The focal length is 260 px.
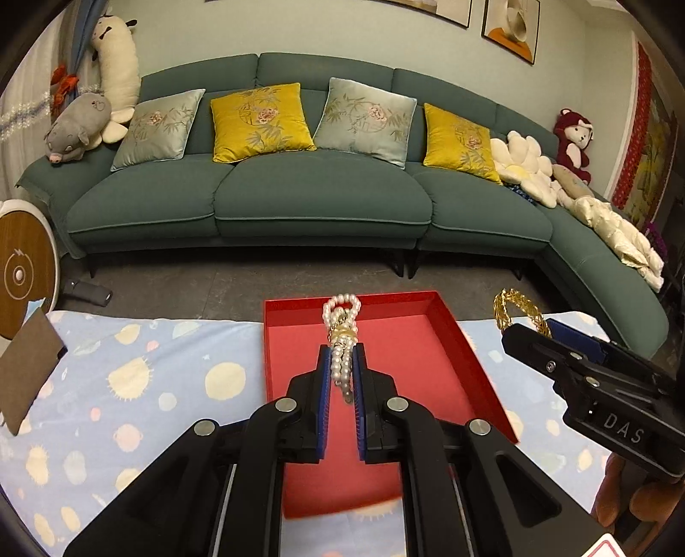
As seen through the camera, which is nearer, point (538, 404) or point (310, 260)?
point (538, 404)

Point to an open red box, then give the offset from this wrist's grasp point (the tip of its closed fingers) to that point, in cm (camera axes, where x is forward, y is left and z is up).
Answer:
(467, 360), offset (16.9, -15.5, -5.6)

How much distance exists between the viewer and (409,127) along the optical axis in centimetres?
103.4

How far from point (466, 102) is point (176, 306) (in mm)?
1767

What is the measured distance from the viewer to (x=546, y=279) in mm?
1271

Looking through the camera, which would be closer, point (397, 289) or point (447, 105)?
point (397, 289)

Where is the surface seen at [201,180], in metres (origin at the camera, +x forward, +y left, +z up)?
(0.739, 0.476, 0.359)

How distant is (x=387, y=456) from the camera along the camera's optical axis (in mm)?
63

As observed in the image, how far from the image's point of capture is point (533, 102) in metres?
1.18

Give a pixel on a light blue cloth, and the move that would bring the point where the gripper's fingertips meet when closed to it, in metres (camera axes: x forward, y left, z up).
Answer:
[141, 377], offset (0.113, 0.249, -0.076)

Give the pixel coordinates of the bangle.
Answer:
[514, 306]

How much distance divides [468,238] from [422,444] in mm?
961

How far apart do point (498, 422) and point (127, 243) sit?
1.10 meters

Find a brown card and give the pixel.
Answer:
(26, 369)

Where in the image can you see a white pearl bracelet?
(341, 319)

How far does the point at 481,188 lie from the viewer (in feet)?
3.17

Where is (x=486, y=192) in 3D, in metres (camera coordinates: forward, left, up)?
(0.945, -0.594, 0.399)

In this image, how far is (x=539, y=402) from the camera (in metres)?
0.29

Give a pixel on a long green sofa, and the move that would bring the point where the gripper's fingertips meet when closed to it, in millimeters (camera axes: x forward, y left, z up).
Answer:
(317,197), offset (630, 79, 305)

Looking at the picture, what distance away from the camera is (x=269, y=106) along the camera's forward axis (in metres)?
0.90

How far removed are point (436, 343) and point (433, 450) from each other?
12.74 inches

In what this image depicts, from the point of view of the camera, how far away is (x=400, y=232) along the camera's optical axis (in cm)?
85.7
